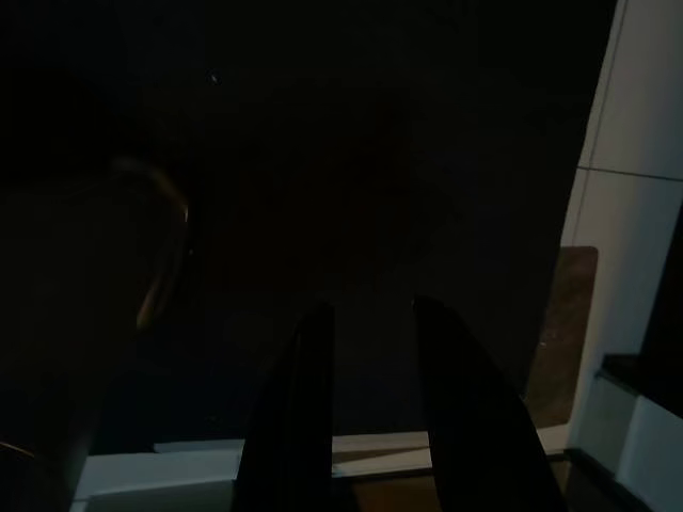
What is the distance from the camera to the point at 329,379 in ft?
0.264
